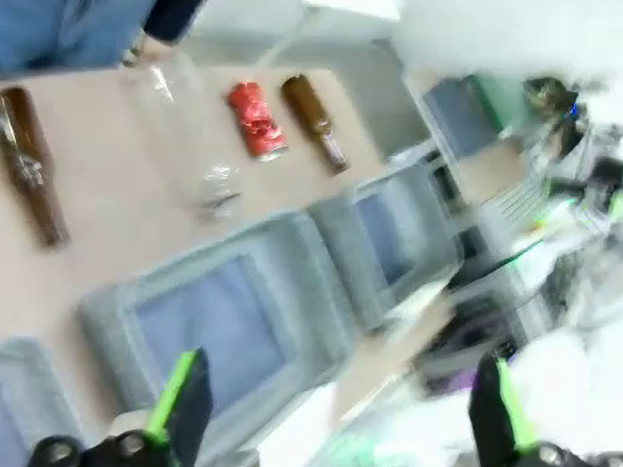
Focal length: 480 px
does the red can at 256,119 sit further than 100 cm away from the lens No.
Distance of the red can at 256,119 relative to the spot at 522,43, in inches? Roughly 122.6 in.
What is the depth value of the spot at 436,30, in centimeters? Roughly 340.4 cm.
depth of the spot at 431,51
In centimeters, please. Roughly 350.6 cm.
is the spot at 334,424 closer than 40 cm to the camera No.
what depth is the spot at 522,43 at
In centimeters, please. Roughly 311.0 cm.
